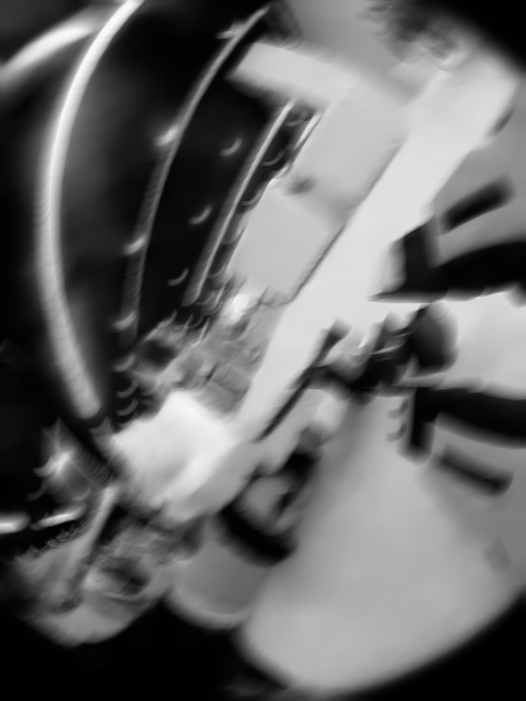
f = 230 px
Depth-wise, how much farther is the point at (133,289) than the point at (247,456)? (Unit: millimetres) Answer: About 3218 mm.
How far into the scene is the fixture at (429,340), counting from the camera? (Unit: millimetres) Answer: About 95 mm.
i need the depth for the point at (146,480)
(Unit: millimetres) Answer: About 106 mm.
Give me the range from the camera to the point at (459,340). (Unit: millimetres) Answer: About 104 mm.
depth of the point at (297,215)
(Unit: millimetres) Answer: About 644 mm.
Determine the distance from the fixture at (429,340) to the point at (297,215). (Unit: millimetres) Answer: About 676 mm.
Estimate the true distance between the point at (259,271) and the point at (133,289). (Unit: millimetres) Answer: About 3396 mm.
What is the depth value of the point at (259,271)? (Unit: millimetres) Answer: About 804 mm.
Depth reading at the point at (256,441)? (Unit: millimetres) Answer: About 143 mm.
